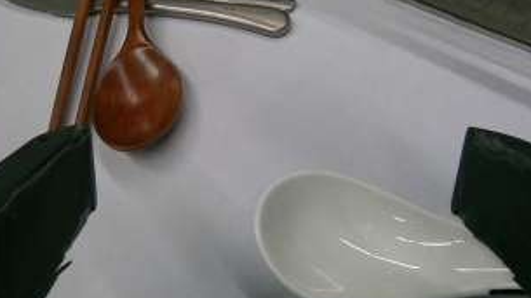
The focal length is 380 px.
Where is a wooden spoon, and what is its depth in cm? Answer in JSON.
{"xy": [138, 94], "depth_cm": 16.9}
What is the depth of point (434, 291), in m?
0.108
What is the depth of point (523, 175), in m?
0.068
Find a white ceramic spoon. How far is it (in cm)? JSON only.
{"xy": [366, 255], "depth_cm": 11.7}
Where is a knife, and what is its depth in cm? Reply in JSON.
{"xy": [267, 21], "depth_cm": 20.4}
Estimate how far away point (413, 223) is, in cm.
12.2
